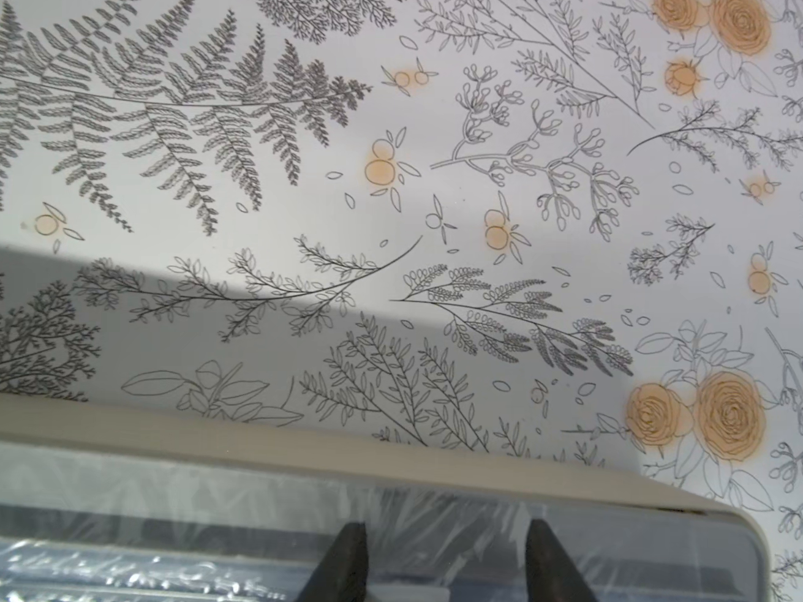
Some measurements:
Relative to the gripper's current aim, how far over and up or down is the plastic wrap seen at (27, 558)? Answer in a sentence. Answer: Move 94 millimetres left and 0 millimetres down to align with the plastic wrap.
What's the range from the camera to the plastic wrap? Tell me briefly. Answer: Estimated at 93 millimetres.
